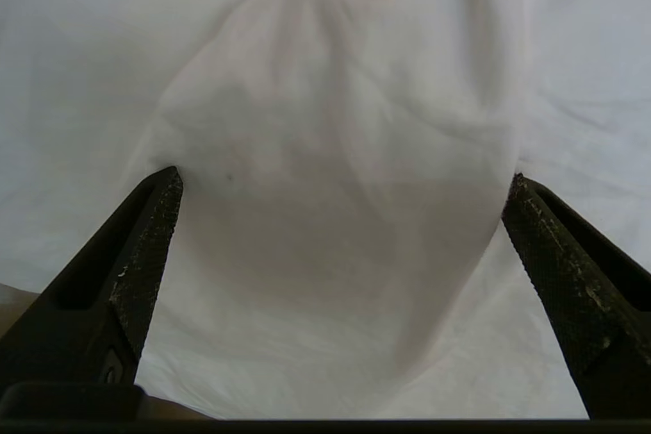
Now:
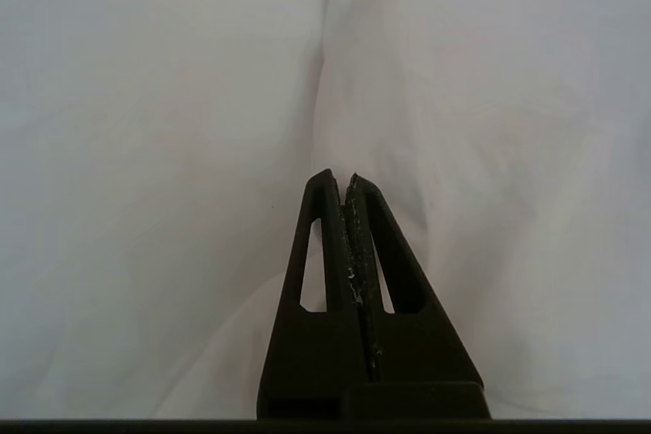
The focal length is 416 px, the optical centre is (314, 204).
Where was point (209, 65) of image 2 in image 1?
out of view
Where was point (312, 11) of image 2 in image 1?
out of view
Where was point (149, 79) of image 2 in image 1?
out of view
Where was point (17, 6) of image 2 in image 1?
out of view
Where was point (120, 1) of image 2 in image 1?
out of view
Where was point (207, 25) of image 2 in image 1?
out of view
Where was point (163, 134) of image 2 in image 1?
out of view
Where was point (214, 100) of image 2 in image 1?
out of view
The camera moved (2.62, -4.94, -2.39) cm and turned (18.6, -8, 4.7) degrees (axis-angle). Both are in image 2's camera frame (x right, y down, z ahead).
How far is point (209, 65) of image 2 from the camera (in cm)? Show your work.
Match in image 1: out of view, so can't triangulate
Estimated depth: about 16.2 cm
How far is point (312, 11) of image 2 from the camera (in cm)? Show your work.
Match in image 1: out of view, so can't triangulate
Estimated depth: about 17.7 cm
